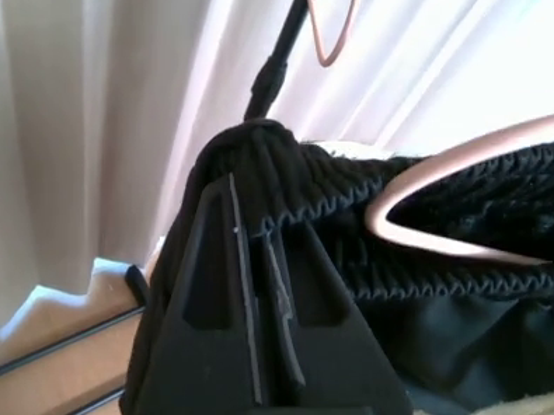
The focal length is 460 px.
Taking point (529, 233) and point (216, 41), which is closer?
point (529, 233)

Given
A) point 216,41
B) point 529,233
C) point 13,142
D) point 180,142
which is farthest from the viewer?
point 180,142

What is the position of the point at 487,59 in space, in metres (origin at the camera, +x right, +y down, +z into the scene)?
(0.588, -0.419, 1.391)

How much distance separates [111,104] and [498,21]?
1.018 metres

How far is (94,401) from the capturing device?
38.30 inches

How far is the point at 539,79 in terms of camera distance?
1313 millimetres

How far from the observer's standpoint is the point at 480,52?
1.353m

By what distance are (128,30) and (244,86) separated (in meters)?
0.273

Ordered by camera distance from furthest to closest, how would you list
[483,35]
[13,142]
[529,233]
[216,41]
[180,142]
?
[483,35]
[180,142]
[216,41]
[13,142]
[529,233]

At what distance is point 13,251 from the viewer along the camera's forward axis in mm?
851

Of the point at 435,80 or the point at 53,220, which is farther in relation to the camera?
the point at 435,80

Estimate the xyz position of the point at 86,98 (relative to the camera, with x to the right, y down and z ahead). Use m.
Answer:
(-0.283, -0.162, 0.650)

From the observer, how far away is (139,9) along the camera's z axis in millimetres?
645

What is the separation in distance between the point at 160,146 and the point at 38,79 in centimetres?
28.9

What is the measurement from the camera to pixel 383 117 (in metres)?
1.368

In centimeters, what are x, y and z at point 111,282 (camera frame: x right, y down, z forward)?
(-44.2, 20.1, 117.3)

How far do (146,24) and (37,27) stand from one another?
168 millimetres

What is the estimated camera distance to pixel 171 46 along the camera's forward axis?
698 millimetres

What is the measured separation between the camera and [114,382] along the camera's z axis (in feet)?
3.332

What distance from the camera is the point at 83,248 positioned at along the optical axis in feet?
3.137

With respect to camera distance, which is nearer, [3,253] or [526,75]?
[3,253]

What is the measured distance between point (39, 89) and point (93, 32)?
11.8cm

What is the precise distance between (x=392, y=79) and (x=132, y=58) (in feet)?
2.368
